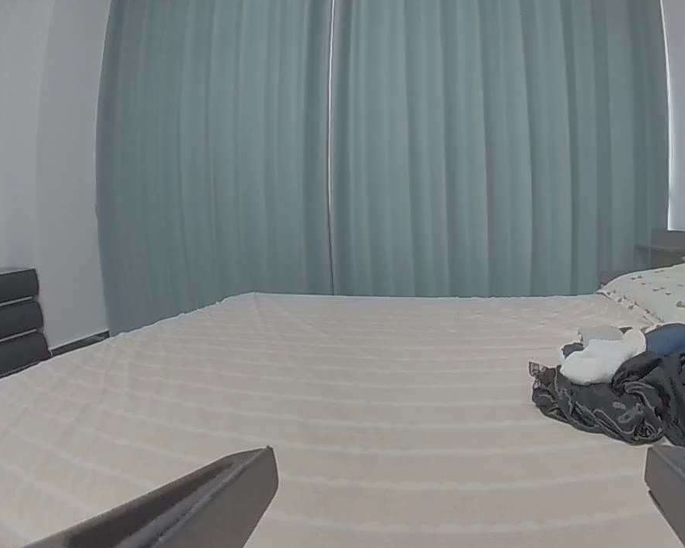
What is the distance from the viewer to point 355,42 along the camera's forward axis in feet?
6.160

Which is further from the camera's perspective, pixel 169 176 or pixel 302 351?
pixel 169 176

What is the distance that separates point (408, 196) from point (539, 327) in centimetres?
102.7

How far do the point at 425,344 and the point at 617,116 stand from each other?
1513 mm

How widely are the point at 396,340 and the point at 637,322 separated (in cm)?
69.8

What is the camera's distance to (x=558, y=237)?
1.711 metres

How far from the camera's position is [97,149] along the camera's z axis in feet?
8.201

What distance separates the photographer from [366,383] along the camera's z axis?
2.671ft

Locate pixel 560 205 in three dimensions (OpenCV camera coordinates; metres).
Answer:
(1.012, -0.326, 1.685)

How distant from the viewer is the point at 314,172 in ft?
6.681

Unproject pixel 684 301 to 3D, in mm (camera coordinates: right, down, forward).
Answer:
(906, 87, 827)

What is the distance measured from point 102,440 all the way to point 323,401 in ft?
1.280

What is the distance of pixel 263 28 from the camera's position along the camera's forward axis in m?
2.028

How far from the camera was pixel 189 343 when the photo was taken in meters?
1.155

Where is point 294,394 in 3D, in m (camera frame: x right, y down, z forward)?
(-0.099, 0.231, 0.786)

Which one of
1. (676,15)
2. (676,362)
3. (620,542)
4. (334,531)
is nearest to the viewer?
(620,542)

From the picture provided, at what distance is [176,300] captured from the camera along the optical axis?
2437 mm

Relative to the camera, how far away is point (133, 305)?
2.556 meters

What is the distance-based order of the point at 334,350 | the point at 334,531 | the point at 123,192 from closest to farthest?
the point at 334,531, the point at 334,350, the point at 123,192

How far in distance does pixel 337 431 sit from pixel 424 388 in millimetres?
211

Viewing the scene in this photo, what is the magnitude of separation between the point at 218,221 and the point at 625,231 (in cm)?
213.6

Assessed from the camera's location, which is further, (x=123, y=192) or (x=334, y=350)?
(x=123, y=192)

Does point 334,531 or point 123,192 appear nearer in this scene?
point 334,531
